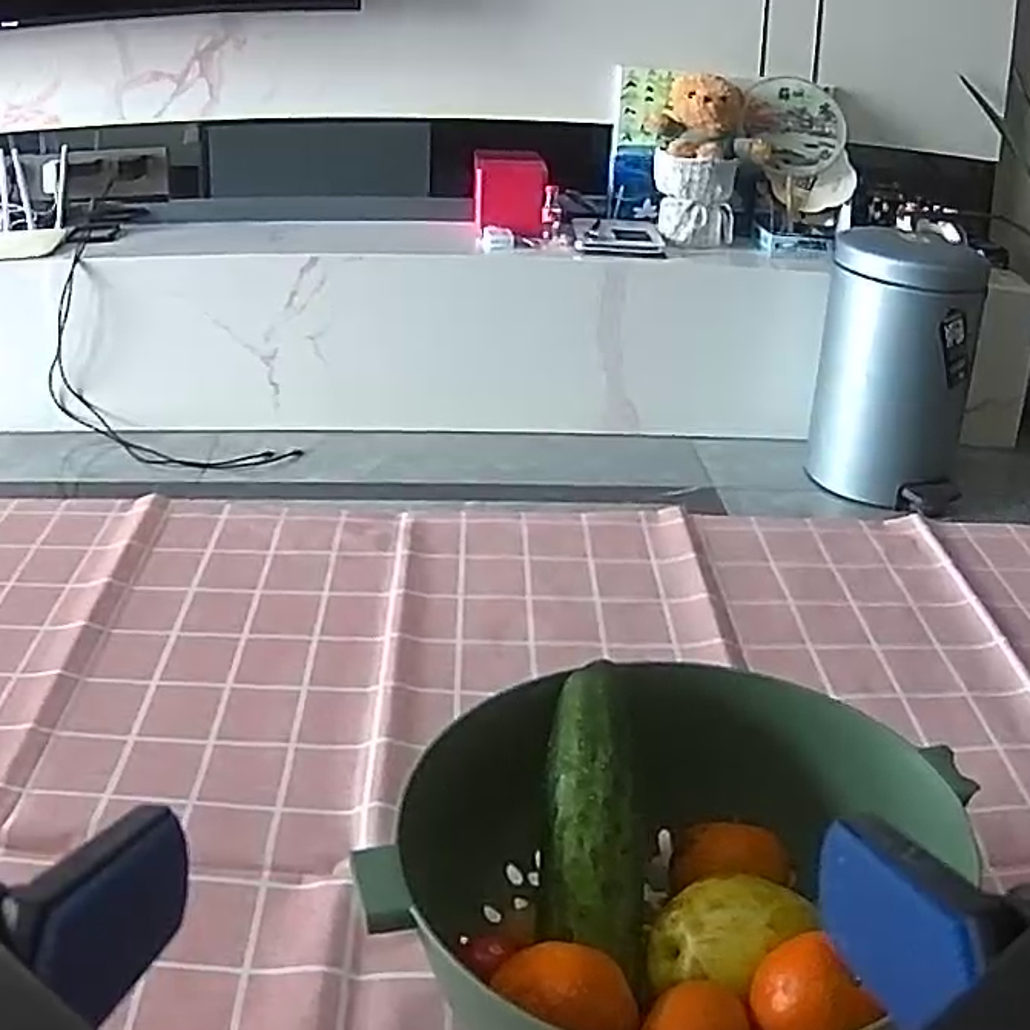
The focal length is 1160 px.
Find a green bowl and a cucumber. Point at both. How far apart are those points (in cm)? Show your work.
Green bowl: pixel (717, 739), depth ~ 44.5 cm
Cucumber: pixel (588, 898), depth ~ 36.6 cm
Offset across the image ~ 6.9 cm
Depth offset = 44.5 - 36.6 = 7.9 cm
Straight-line distance = sqrt(offset across the image**2 + depth offset**2) = sqrt(6.9**2 + 7.9**2) = 10.5 cm
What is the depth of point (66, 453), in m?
1.769
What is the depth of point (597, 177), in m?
1.972
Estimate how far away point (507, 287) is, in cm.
178.8
